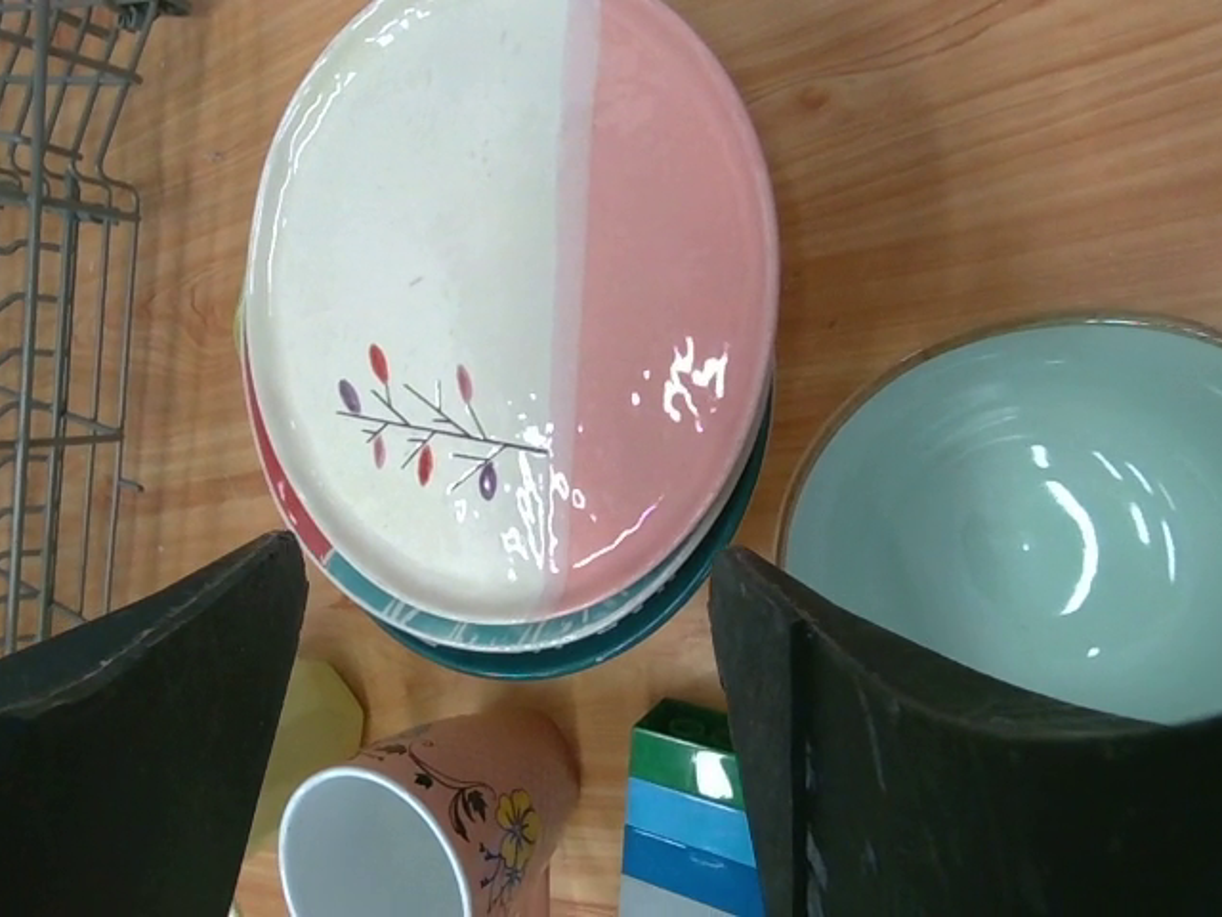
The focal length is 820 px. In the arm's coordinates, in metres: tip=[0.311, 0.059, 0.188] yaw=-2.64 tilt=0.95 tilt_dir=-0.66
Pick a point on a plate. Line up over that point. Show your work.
Plate: at (512, 272)
Going straight down, the gripper lands at: (678, 506)
Offset right in the picture: about -0.055 m
Offset up in the picture: about 0.071 m
Picture right, in the arm's axes = (cos(yaw), sin(yaw)) = (cos(-2.64), sin(-2.64)) = (-0.877, -0.481)
Picture up, in the arm's axes = (-sin(yaw), cos(yaw)) = (0.481, -0.877)
Move = offset right * picture right + offset up * picture up = -0.055 * (-0.877, -0.481) + 0.071 * (0.481, -0.877) = (0.082, -0.036) m
Target = tip + move = (0.311, 0.059) + (0.082, -0.036) = (0.393, 0.023) m
Distance to move = sqrt(0.082^2 + (-0.036)^2) = 0.090 m
Lined up already (within 0.02 m)? 0.090 >= 0.02, so no
